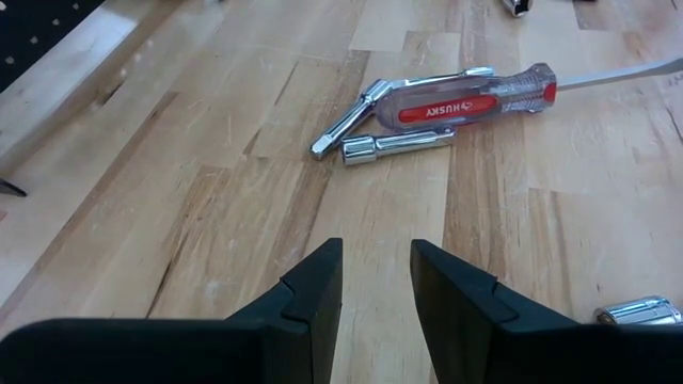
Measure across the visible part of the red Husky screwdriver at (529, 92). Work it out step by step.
True size ≈ 2.5 cm
Edge pixels: (526, 71), (533, 111)
Size in pixels = √((533 - 526)² + (111 - 71)²) = 41 px
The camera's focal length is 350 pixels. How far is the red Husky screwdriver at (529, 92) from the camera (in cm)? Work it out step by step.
Depth = focal length × true size / size in pixels = 350 × 2.5 / 41 = 21.3 cm
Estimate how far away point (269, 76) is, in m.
0.27
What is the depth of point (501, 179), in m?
0.20
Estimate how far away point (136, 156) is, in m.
0.23
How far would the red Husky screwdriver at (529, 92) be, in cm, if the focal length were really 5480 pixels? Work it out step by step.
Depth = focal length × true size / size in pixels = 5480 × 2.5 / 41 = 334.1 cm
